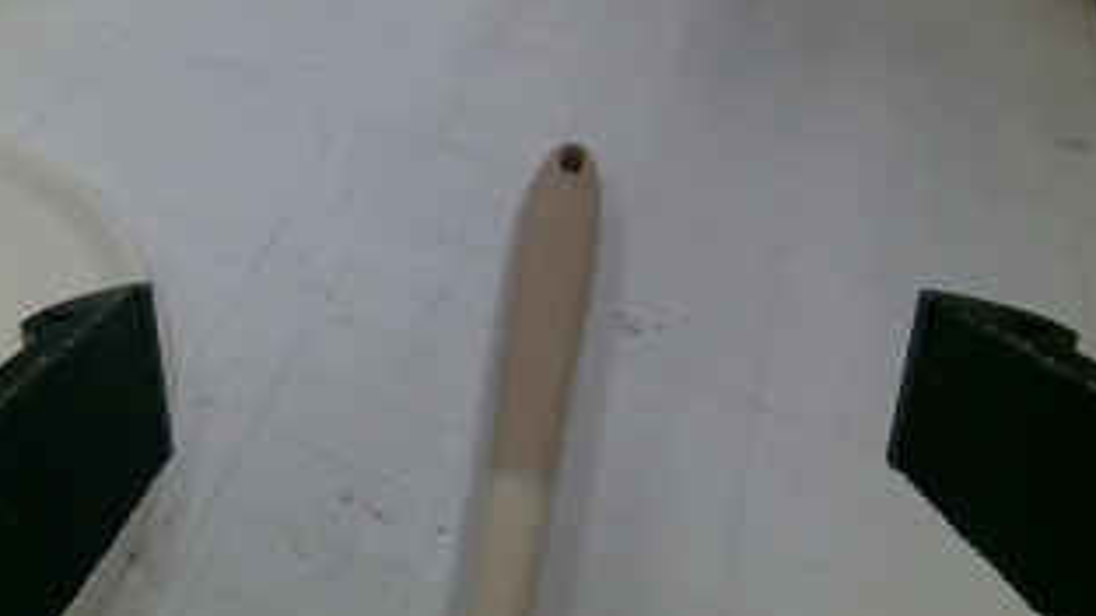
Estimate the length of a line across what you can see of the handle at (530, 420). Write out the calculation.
Actual size ≈ 1.8 cm
Edge pixels: (493, 414), (566, 426)
Size in the image = √((566 − 493)² + (426 − 414)²) = 74 px
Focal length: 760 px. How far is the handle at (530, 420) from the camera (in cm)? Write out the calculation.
Distance from the camera = focal length × actual size ÷ size in the image = 760 × 1.8 ÷ 74 = 18.5 cm
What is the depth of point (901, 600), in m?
0.182
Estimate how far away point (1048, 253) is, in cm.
25.5
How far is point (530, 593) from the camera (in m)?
0.175
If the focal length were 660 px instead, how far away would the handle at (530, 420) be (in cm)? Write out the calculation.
Distance from the camera = focal length × actual size ÷ size in the image = 660 × 1.8 ÷ 74 = 16.1 cm
